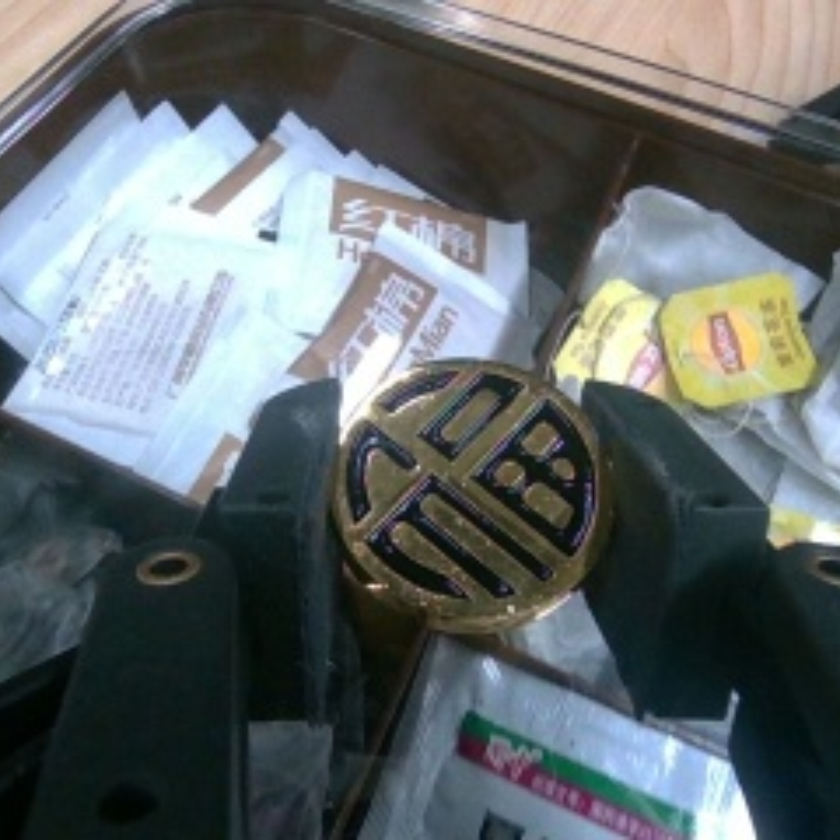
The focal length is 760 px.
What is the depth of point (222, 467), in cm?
15.5
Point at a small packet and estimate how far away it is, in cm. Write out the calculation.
Position in the image: (740, 358)
Edges: (670, 358), (799, 327)
Size in pixels = √((799 - 670)² + (358 - 327)²) = 133 px
Physical size ≈ 3.0 cm
Depth = focal length · physical size / size in pixels = 760 · 3.0 / 133 = 17.1 cm
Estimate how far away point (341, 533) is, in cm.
8.8
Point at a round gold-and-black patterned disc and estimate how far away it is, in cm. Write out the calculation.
Position in the image: (467, 505)
Edges: (470, 362), (470, 631)
Size in pixels = 631 - 362 = 269 px
Physical size ≈ 3.3 cm
Depth = focal length · physical size / size in pixels = 760 · 3.3 / 269 = 9.3 cm
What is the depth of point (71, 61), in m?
0.175
